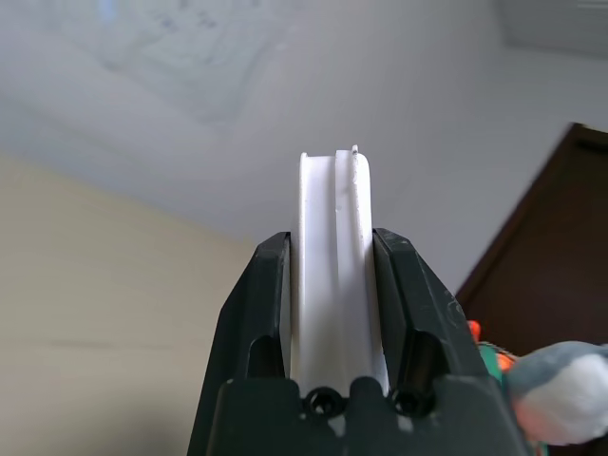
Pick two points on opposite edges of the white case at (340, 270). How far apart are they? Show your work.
Physical span ~ 2.1 cm
Opposite edges: (297, 275), (373, 268)
Apparent span = sqrt((373 - 297)**2 + (275 - 268)**2) = 76 px
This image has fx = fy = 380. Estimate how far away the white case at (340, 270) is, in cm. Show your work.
Distance from the camera = focal length * physical span / apparent span = 380 * 2.1 / 76 = 10.5 cm
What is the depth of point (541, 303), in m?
2.05
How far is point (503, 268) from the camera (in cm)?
218.5
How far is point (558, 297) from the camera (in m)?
2.00
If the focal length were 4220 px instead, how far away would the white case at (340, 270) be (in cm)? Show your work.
Distance from the camera = focal length * physical span / apparent span = 4220 * 2.1 / 76 = 116.6 cm
